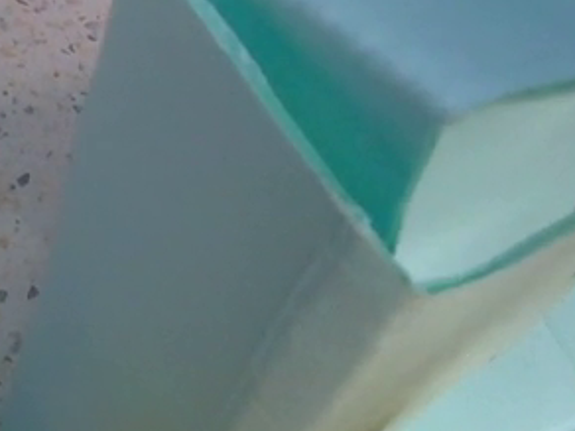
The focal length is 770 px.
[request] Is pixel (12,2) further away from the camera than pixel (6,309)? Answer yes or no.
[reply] yes
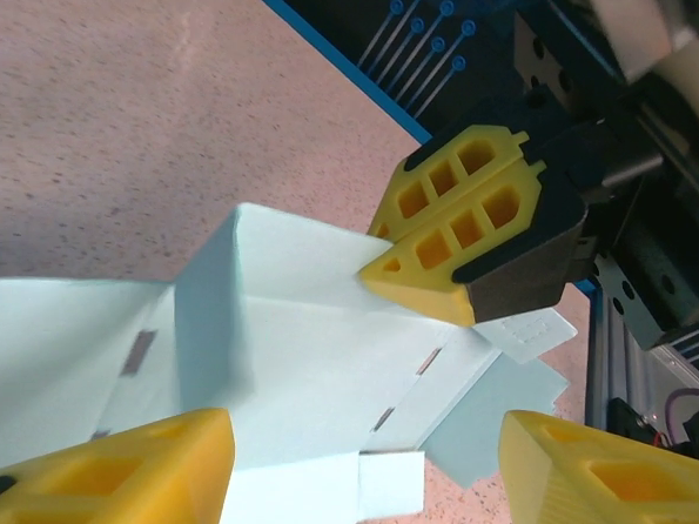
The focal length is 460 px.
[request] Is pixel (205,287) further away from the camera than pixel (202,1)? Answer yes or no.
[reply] no
